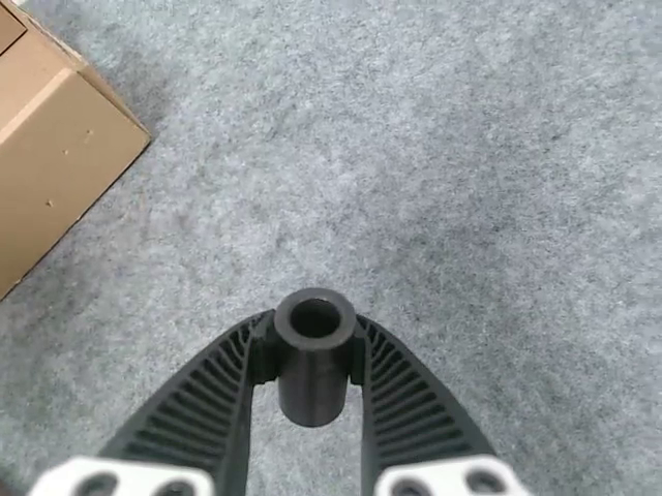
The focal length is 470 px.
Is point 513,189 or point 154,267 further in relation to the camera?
point 154,267

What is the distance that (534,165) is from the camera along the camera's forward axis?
0.753ft

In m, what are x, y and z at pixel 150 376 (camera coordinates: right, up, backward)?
(-0.098, -0.066, -0.242)

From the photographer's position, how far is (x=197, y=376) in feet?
0.328

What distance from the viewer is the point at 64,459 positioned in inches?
9.33

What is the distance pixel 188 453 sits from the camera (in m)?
0.081

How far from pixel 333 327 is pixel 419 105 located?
0.170 m

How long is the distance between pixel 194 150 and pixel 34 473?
19.5 cm

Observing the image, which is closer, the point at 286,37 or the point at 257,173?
the point at 257,173

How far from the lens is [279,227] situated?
25.2cm

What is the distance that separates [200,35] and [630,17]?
26.0 centimetres

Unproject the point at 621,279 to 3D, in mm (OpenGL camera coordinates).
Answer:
(121, -14, -203)

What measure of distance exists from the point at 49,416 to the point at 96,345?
4.3cm

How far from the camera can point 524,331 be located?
0.672 feet

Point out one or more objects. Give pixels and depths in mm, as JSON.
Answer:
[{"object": "black sleeve", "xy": [312, 357], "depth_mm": 111}]

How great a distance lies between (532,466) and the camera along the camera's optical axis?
0.187m

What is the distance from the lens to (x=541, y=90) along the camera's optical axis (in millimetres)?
242
